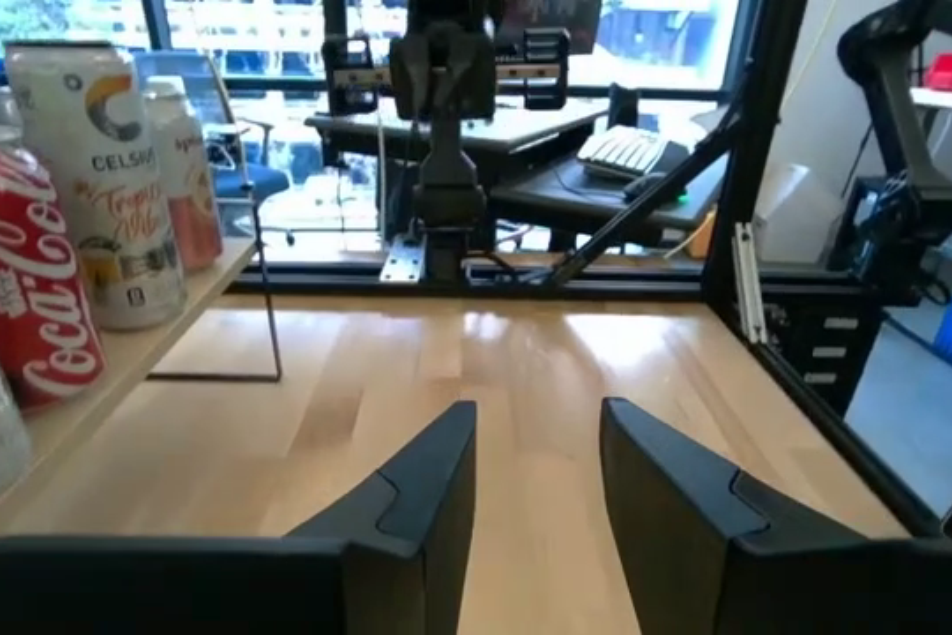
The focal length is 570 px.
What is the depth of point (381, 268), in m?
0.786
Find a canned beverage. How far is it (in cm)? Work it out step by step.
Position in the image: (73, 78)
Endpoints: (63, 43), (137, 326)
Apparent size = √((137 − 63)² + (326 − 43)²) = 293 px
Actual size ≈ 15.1 cm
Distance = focal length × actual size ÷ apparent size = 570 × 15.1 ÷ 293 = 29.4 cm
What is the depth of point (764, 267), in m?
0.841
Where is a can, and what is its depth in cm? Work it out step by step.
Position in the image: (175, 124)
Endpoints: (164, 76), (204, 267)
Apparent size = √((204 − 164)² + (267 − 76)²) = 195 px
Actual size ≈ 13.3 cm
Distance = focal length × actual size ÷ apparent size = 570 × 13.3 ÷ 195 = 38.9 cm
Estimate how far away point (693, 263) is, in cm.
86.6
